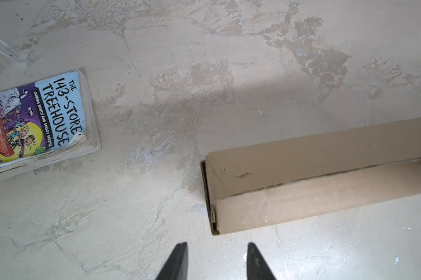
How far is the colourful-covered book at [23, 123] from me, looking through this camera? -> Maybe 27.8 cm.
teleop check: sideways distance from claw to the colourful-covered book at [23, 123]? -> It's 28.0 cm to the left.
